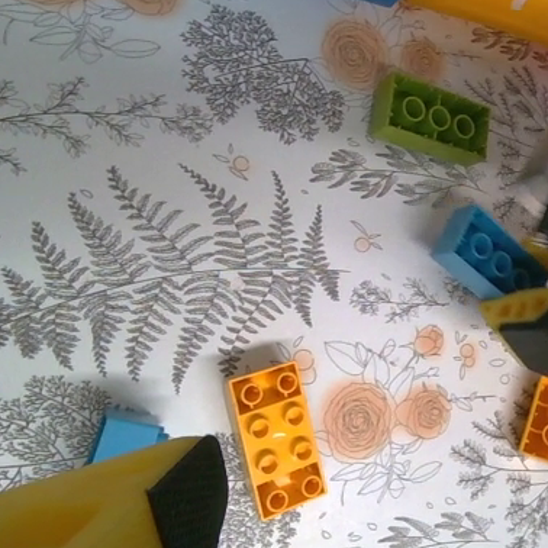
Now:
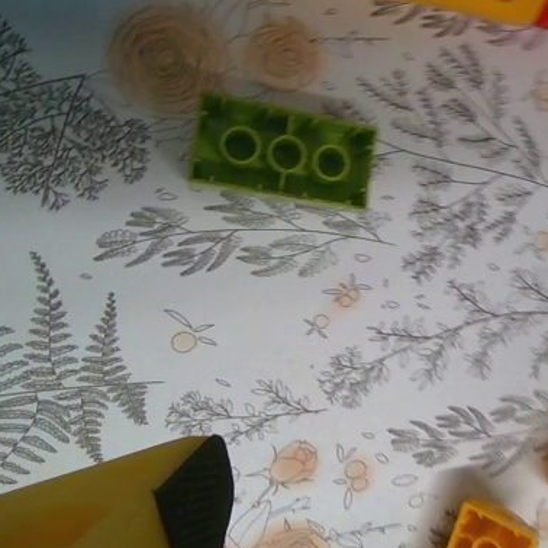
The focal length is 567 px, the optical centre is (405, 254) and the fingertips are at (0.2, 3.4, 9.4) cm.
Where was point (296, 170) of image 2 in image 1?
[444, 129]
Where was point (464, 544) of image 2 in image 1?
[543, 406]
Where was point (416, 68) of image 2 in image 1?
[498, 79]
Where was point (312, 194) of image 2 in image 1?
[454, 145]
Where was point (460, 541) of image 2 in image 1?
[538, 405]
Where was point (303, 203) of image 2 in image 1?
[438, 156]
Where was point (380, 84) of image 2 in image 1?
[477, 86]
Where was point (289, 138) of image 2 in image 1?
[440, 108]
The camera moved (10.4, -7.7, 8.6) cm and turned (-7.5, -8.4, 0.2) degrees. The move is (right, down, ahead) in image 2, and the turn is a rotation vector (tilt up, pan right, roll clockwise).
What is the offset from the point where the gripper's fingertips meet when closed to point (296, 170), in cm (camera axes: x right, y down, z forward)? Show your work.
In image 1: (444, 129)
Lens distortion: small
Without the rotation = (444, 129) rotated by (7.5, 8.4, -0.2) degrees = (532, 44)
Shift in x = 532 − 296 = 236 px
Pixels from centre = 532 − 405 = 127 px
Depth = (focal length × move right − pixels from centre × move ahead) / shift = (567 × 10.4 − 127 × 8.6) / 236 = (5896.8 − 1092.2) / 236 = 4804.6 / 236 = 20.4 cm
Right of the camera = (x − centre x) × depth / focal length = (296 − 405) × 20.4 / 567 = -3.9 cm
Down from the camera = (y − centre y) × depth / focal length = (170 − 254) × 20.4 / 567 = -3.0 cm
Offset = (right, down, depth) − fingertips = (-3.9, -3.0, 20.4) − (0.2, 3.4, 9.4) = (-4.1, -6.4, 11.0) cm
If I closed now, would that point be between the fingertips? no
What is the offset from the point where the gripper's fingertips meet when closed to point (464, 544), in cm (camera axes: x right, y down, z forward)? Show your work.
In image 1: (543, 406)
Lens distortion: small
Without the rotation = (543, 406) rotated by (7.5, 8.4, -0.2) degrees = (630, 333)
Shift in y = 333 − 544 = -211 px
Pixels from centre = 333 − 254 = 79 px
Depth = (focal length × move down − pixels from centre × move ahead) / shift = (567 × (-7.7) − 79 × 8.6) / (-211) = (-4365.9 − 679.4) / (-211) = -5045.3 / (-211) = 23.9 cm
Right of the camera = (x − centre x) × depth / focal length = (464 − 405) × 23.9 / 567 = 2.5 cm
Down from the camera = (y − centre y) × depth / focal length = (544 − 254) × 23.9 / 567 = 12.2 cm
Offset = (right, down, depth) − fingertips = (2.5, 12.2, 23.9) − (0.2, 3.4, 9.4) = (2.3, 8.8, 14.5) cm
If I closed now, would that point be between the fingertips? no
